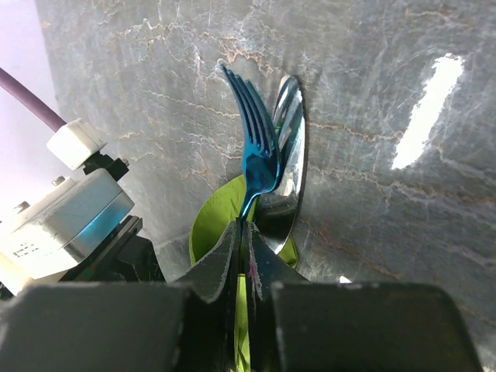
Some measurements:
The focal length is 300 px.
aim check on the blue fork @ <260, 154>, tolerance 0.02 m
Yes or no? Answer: No
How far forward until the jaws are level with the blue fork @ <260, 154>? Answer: Around 1.5 cm
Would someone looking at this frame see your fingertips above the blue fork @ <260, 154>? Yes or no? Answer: No
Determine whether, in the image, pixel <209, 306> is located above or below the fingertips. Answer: Below
